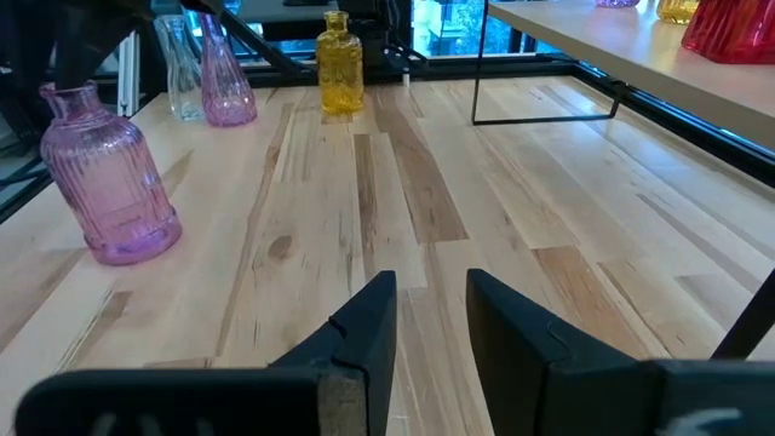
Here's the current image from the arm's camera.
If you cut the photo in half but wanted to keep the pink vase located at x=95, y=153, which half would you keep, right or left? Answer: left
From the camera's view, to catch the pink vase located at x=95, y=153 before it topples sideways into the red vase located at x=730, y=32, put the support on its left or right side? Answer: right
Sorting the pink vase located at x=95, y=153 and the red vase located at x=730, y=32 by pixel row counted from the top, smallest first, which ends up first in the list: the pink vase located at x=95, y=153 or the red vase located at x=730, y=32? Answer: the red vase
